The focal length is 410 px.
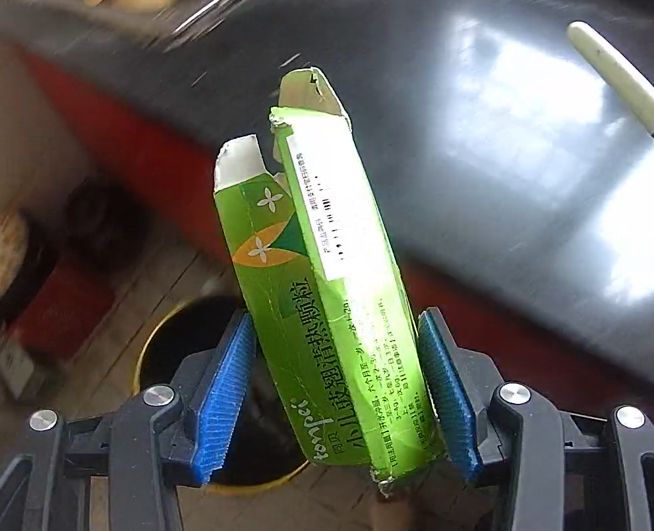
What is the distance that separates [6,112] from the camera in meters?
0.67

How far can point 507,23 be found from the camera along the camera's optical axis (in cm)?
27.9

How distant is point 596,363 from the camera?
185mm

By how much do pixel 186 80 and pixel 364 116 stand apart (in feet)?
0.46

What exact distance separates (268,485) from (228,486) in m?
0.05

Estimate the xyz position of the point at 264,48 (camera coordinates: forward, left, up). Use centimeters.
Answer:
(27.6, 4.9, 16.5)

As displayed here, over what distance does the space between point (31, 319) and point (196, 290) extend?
446 millimetres

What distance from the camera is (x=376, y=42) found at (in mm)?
271

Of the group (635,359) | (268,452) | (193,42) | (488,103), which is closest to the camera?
(635,359)

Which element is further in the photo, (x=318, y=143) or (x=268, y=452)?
(x=268, y=452)

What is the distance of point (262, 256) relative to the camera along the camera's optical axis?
0.12 meters

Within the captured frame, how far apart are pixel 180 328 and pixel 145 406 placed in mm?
458

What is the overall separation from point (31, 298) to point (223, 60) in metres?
0.80

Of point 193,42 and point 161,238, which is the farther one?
point 161,238

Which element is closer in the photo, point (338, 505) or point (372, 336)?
point (372, 336)

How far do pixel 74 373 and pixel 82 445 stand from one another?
3.694 feet

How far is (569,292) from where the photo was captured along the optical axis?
0.19m

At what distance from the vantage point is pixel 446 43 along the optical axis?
0.879 feet

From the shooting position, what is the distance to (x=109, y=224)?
906 mm

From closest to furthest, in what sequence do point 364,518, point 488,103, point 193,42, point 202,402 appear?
point 202,402, point 488,103, point 193,42, point 364,518

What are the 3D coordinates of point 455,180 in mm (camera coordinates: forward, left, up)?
(222, -74, 48)

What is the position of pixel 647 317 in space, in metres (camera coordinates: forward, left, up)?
(0.182, -0.186, -0.037)

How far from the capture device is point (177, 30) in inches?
11.14
